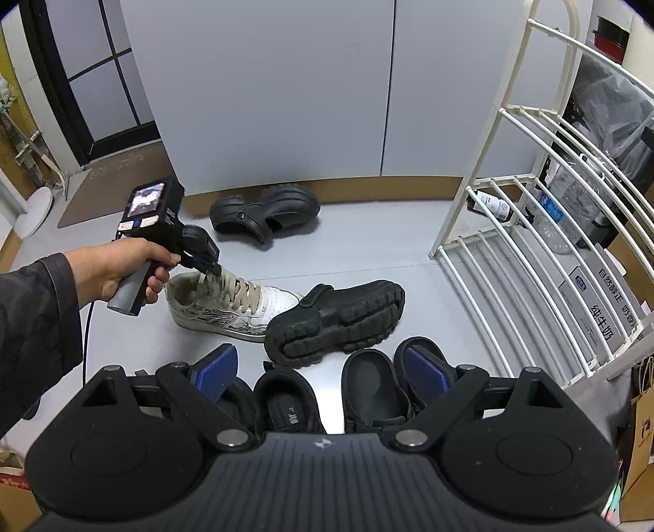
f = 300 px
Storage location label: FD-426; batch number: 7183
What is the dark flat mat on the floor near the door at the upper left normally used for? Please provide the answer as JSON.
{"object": "doormat", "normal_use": "wiping the soles of shoes at an entrance"}
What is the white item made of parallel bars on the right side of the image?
A metal wire rack
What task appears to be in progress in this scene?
Tidying or arranging footwear
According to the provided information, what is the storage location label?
The storage location label is FD-426.
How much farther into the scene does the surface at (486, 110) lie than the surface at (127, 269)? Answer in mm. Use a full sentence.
Behind the surface at (127, 269), at a greater camera distance, sits the surface at (486, 110), by 228 mm.
